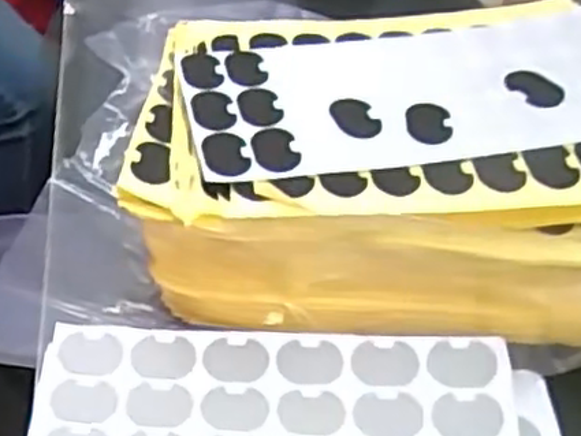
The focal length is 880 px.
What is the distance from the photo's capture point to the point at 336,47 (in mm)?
446

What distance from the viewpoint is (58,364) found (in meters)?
0.385

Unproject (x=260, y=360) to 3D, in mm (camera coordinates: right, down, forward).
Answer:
(-14, 62, 394)

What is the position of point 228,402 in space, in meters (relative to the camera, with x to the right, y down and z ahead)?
(-0.027, 0.078, 0.380)

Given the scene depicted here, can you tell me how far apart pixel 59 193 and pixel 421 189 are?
0.214 metres

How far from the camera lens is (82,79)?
54.9 cm

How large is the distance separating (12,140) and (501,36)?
702mm

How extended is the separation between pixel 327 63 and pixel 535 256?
0.444 feet

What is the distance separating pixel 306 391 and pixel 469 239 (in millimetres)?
95

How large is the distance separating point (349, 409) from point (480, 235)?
0.300 feet

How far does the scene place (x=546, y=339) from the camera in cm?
40.9

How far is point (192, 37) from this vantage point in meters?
0.459

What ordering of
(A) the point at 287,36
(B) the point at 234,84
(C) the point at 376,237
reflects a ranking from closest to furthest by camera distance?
(C) the point at 376,237, (B) the point at 234,84, (A) the point at 287,36

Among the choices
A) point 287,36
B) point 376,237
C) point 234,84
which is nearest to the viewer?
point 376,237

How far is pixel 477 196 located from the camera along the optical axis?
36.9 cm

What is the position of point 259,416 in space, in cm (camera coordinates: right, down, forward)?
(-1.4, 8.3, 37.8)

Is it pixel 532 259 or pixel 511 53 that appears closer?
pixel 532 259

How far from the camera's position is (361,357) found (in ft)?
1.292

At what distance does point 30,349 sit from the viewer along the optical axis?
0.388 meters

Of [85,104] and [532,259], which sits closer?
[532,259]

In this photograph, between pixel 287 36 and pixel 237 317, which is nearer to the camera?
pixel 237 317

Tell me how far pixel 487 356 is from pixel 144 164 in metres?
0.171

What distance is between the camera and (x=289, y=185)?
364 millimetres
